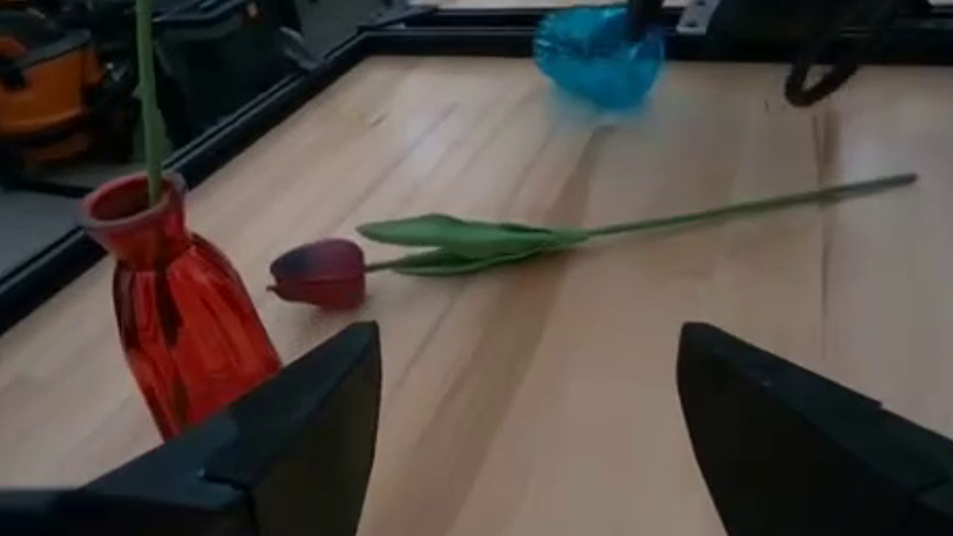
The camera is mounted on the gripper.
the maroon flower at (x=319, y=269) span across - 4 cm.
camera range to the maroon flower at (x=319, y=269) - 32 cm.
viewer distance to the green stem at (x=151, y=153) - 23 cm.
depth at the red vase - 24 cm.
